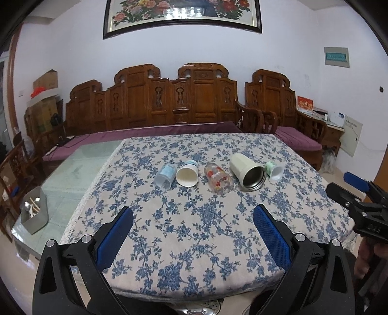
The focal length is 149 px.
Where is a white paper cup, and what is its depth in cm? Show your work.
Pixel: (187, 174)
Opposite edges: (176, 173), (198, 173)
Size in pixels = 198 - 176 = 22 px
True size ≈ 7.1 cm
Depth = focal length * true size / size in pixels = 149 * 7.1 / 22 = 48.1 cm
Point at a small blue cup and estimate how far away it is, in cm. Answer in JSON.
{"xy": [165, 176], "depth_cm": 44.7}
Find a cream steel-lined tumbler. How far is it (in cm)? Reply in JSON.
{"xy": [246, 172], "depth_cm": 41.7}
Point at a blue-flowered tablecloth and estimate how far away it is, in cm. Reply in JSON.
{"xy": [194, 225], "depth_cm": 35.3}
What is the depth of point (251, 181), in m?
0.46
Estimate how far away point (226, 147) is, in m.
0.74
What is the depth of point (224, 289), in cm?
21.3
